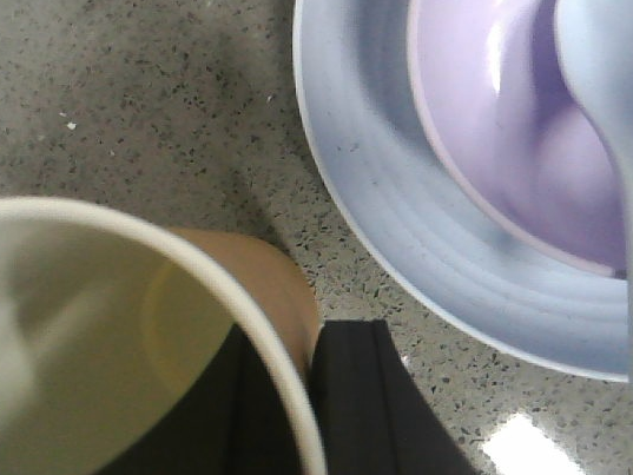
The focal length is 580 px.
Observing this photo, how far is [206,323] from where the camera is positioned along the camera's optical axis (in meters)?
0.187

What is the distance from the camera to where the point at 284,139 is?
0.235m

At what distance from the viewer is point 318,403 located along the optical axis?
3.50 inches

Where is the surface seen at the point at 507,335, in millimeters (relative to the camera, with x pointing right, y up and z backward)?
(64, -33, -201)

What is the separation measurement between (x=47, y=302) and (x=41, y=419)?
0.096ft

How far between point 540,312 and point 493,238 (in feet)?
0.100

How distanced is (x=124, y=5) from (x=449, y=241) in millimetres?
166

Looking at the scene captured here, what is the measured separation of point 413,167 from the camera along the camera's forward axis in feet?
0.717

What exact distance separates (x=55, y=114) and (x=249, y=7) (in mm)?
94

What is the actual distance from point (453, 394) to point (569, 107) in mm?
115

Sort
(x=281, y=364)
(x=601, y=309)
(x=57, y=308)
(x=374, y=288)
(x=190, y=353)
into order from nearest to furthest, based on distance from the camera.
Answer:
(x=281, y=364), (x=57, y=308), (x=190, y=353), (x=601, y=309), (x=374, y=288)

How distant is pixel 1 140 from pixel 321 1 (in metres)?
0.149

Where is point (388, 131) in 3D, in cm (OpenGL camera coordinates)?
(2.7, 4.0, -21.8)

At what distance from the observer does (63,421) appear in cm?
15.4

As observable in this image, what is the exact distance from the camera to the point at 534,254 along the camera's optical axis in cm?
21.8

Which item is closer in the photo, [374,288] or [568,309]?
[568,309]

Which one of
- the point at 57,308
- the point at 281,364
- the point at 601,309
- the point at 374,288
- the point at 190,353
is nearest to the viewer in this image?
the point at 281,364

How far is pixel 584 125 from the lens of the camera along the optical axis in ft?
0.694

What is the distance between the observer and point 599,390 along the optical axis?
224 millimetres

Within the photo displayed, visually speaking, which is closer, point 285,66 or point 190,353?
point 190,353

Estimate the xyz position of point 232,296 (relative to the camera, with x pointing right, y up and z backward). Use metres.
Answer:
(-0.011, -0.008, -0.077)

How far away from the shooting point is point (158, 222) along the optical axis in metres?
0.240

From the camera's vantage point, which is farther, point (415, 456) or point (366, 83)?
point (366, 83)
